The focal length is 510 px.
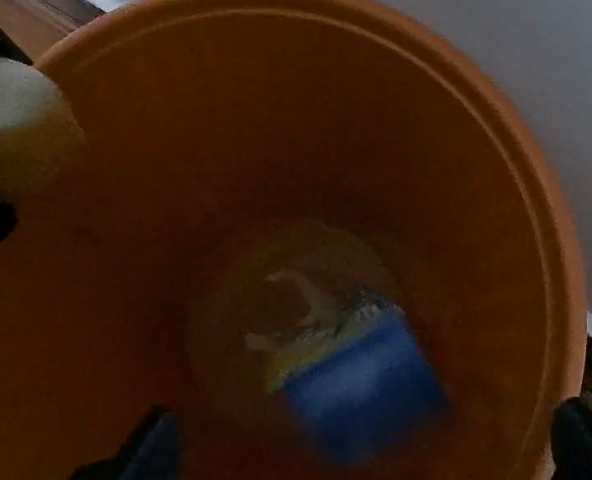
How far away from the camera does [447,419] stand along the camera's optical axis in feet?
0.644

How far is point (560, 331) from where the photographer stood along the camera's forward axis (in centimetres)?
13.5

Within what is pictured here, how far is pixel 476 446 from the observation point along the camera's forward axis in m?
0.168

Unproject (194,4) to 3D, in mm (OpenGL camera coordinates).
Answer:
(-38, 83, -163)

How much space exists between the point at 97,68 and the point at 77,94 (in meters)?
0.014

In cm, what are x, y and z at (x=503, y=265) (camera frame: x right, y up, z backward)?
(7.5, -0.9, -17.3)

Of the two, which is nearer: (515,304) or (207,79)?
(515,304)

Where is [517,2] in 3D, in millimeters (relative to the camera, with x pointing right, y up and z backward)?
(59, 68, -120)

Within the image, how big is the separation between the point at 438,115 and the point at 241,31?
7.7 cm

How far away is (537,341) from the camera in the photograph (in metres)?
0.149

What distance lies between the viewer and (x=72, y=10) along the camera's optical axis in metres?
0.379

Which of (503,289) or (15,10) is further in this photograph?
(15,10)

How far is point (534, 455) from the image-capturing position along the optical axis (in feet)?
0.427

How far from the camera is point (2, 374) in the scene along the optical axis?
18.8 centimetres

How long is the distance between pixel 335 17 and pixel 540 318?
121mm

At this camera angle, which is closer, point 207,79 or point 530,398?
point 530,398

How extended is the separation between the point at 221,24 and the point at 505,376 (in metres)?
0.166

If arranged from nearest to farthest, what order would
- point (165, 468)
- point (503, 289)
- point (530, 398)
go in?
point (165, 468) → point (530, 398) → point (503, 289)

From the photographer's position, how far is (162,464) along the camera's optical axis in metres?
0.096

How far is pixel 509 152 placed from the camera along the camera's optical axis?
0.146 meters

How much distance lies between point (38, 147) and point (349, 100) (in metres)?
0.120

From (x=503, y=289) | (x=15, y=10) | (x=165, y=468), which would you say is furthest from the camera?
(x=15, y=10)
